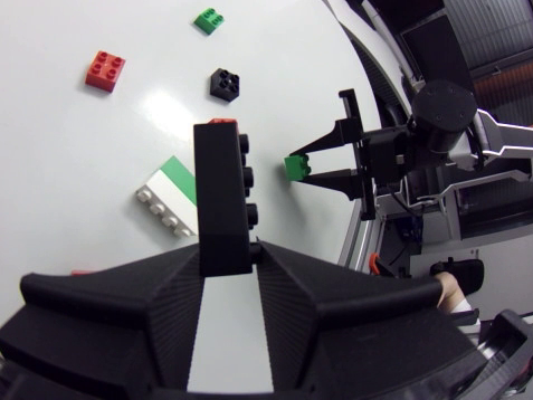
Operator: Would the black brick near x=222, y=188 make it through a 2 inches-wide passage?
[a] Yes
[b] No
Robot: [a] Yes
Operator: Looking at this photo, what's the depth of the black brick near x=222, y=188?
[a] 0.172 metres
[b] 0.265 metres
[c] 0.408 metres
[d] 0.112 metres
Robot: [d] 0.112 metres
